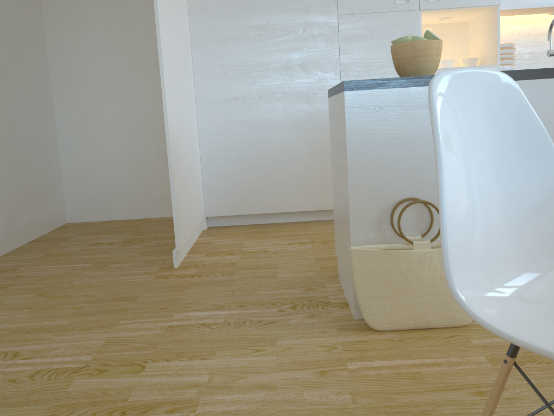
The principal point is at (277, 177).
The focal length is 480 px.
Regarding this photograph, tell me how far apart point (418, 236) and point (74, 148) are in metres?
3.40

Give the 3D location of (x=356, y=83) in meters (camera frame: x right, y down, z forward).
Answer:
(0.30, -0.36, 1.82)

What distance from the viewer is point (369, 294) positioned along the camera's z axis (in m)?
1.79

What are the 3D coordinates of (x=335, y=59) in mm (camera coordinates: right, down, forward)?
(438, -882, 3570)

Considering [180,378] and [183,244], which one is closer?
[180,378]

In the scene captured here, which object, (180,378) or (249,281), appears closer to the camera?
(180,378)

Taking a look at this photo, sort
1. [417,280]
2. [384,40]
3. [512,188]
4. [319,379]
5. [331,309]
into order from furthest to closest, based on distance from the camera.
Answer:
[384,40] → [331,309] → [417,280] → [319,379] → [512,188]

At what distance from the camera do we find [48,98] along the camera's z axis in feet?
13.6

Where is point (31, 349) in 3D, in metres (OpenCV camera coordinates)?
(-0.95, 0.66, 1.85)

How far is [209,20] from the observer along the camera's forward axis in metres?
3.54

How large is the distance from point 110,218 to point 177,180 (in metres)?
1.81

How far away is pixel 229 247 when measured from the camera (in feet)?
10.3

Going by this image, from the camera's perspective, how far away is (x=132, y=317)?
210 cm

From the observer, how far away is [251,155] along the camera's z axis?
3.66 meters

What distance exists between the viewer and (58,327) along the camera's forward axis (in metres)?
2.04

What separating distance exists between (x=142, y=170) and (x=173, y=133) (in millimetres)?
1613

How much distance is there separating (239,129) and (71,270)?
1528 mm

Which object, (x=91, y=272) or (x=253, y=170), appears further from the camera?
(x=253, y=170)

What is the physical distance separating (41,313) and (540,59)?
421cm

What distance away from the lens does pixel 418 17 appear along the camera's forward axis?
3.53 m

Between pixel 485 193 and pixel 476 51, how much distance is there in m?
3.44

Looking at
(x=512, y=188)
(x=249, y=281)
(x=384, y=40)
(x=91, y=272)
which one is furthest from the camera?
(x=384, y=40)

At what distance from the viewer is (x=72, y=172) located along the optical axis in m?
4.29
